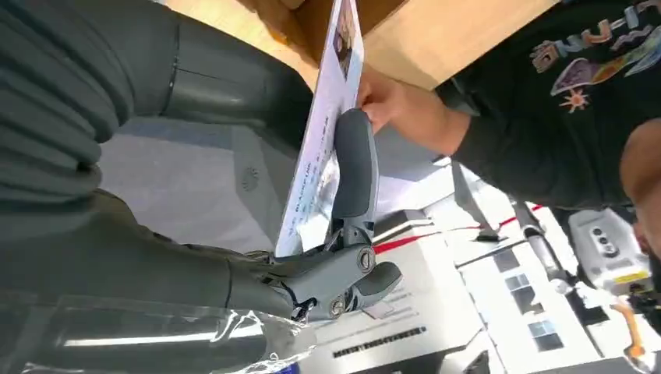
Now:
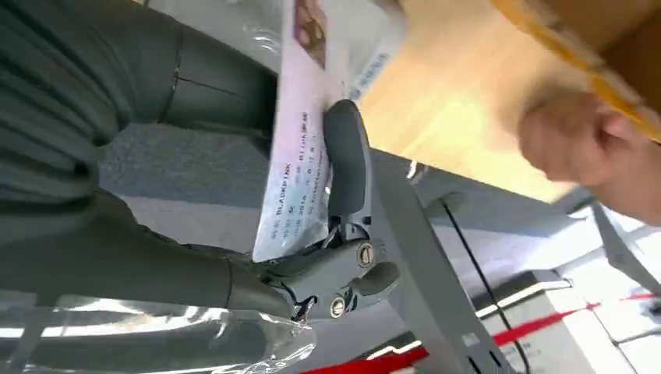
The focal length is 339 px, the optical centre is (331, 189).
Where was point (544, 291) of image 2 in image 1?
[411, 227]
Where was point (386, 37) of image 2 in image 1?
out of view
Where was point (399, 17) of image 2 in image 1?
out of view
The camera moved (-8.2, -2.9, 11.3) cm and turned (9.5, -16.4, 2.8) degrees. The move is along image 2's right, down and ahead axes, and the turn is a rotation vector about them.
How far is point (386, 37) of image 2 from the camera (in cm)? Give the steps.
Same point in image 1: out of view, so can't triangulate
Depth ≈ 18.1 cm
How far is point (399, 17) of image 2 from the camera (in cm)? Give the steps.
Same point in image 1: out of view, so can't triangulate
Depth ≈ 17.8 cm
